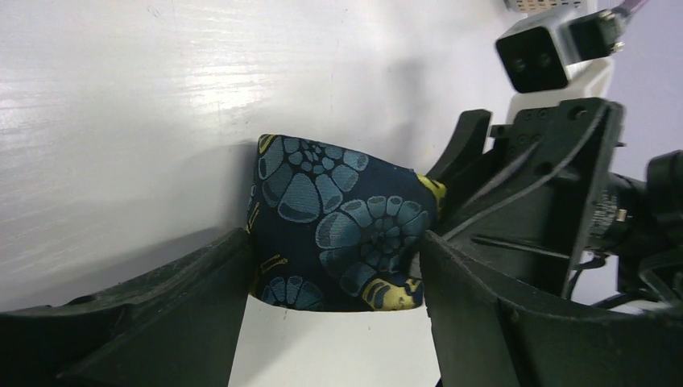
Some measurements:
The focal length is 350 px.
Depth estimate for point (647, 245), please. around 8.8 inches
How far would I have to move to get from point (408, 99) to point (338, 195) in a straight line? around 7.1 inches
Find the depth of point (408, 99). around 11.5 inches
Measure the straight-line distance from point (647, 245) to point (628, 47). around 20.3 inches
What is the distance between point (651, 263) and point (271, 293), measured point to point? around 10.0 inches
Say the depth of point (628, 47). around 22.2 inches
What depth does the camera see point (651, 263) at? around 9.2 inches
What's the distance to point (659, 217) from the camera position? around 8.2 inches
